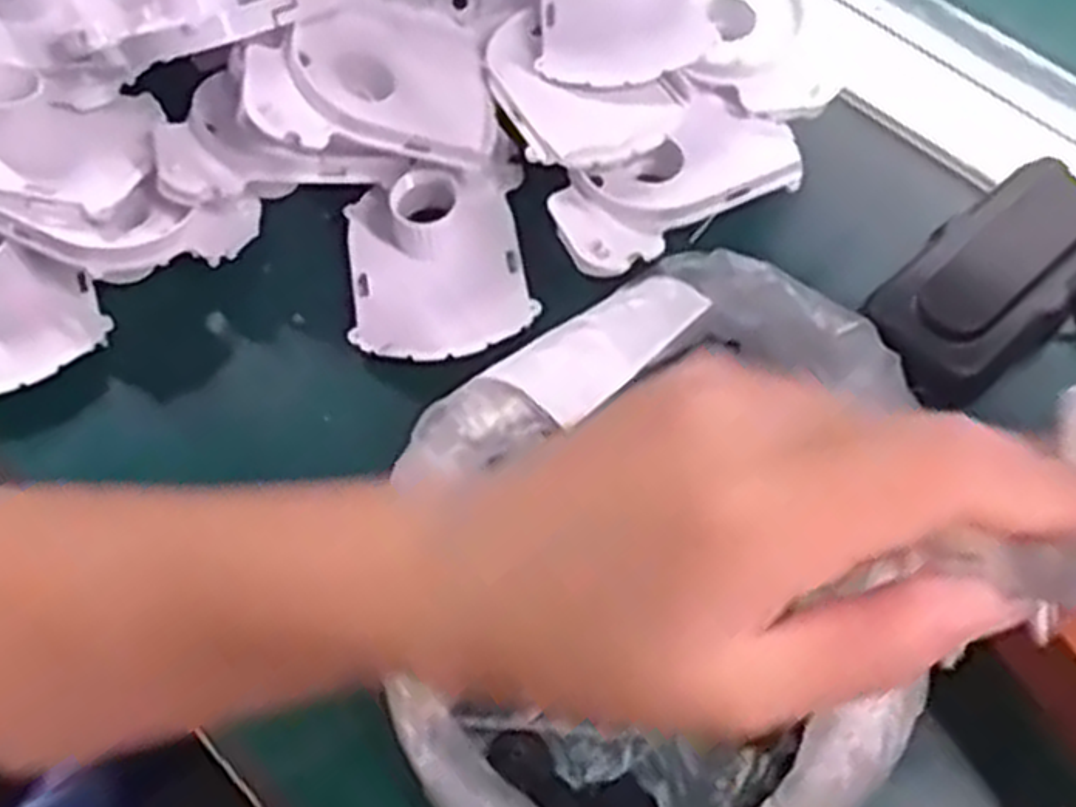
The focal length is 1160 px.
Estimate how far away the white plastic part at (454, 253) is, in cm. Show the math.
Opposite edges: (434, 166), (434, 362)
Physical span ≈ 7.5 cm
Span in the image = 362 − 166 = 196 px
Depth = focal length × physical span ÷ span in the image = 1160 × 7.5 ÷ 196 = 44.4 cm
